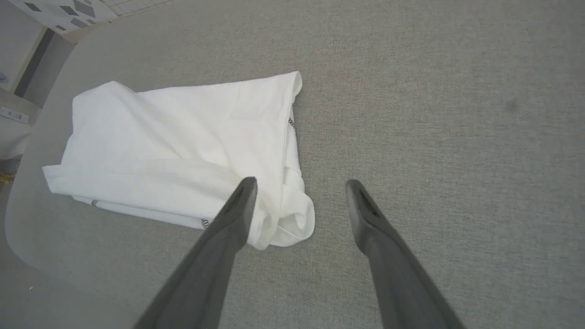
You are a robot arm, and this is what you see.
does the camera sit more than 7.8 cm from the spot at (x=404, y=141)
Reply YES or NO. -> YES
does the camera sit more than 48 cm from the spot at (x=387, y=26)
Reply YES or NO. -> NO
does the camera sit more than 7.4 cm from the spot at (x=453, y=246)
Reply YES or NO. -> YES
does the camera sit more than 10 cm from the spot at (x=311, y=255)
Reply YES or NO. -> YES
